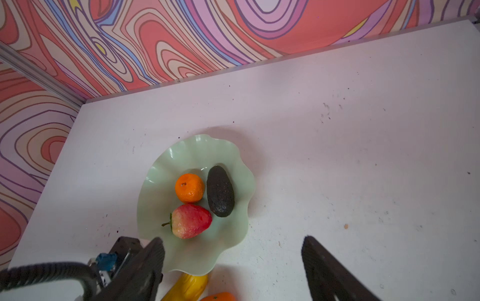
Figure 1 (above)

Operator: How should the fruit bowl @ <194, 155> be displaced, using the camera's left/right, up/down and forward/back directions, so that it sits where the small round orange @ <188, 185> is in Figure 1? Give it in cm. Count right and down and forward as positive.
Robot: (0, 5, -4)
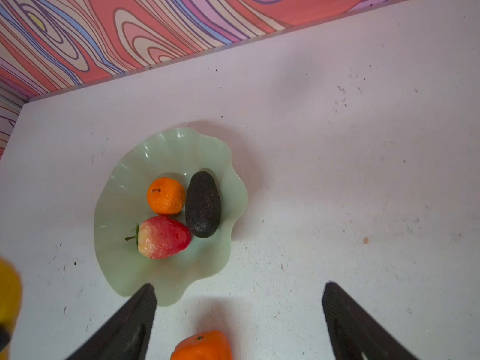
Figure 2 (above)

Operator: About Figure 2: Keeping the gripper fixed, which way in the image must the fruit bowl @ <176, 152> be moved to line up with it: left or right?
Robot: right
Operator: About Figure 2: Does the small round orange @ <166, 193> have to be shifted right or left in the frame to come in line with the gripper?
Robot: right
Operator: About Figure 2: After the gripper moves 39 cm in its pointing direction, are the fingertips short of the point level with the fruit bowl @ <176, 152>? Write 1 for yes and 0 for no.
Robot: 0
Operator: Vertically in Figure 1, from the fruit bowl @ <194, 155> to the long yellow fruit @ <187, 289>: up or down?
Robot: down
